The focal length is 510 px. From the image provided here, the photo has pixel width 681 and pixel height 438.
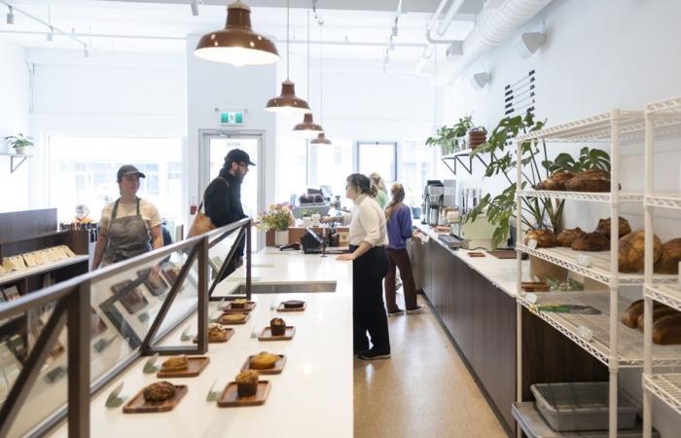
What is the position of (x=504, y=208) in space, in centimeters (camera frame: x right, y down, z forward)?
(115, -7, 360)

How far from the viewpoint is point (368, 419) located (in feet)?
11.0

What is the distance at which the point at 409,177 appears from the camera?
966cm

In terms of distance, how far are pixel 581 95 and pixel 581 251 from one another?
1.42 meters

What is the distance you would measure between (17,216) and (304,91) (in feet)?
18.0

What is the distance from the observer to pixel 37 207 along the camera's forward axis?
28.4 feet

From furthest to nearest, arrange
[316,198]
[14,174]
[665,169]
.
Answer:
[14,174] > [316,198] > [665,169]

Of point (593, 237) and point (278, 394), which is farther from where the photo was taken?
point (593, 237)

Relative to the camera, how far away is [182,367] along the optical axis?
5.71ft

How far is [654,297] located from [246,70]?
6.84m

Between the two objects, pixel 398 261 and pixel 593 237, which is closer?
pixel 593 237

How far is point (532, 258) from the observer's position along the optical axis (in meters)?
3.21

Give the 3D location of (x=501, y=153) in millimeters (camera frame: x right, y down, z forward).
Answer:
(1706, -696, 5430)

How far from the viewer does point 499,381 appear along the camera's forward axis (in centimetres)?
321

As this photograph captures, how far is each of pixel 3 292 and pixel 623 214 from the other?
15.0 feet

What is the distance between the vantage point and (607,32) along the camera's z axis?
3109mm

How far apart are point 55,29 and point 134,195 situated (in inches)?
178

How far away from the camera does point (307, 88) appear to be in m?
9.17

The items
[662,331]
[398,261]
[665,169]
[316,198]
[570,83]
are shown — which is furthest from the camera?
[316,198]

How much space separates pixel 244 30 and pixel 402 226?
3.52 meters

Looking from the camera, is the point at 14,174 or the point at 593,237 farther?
the point at 14,174

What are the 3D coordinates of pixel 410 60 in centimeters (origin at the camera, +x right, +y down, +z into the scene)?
(124, -282, 913)

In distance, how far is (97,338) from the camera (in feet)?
4.99
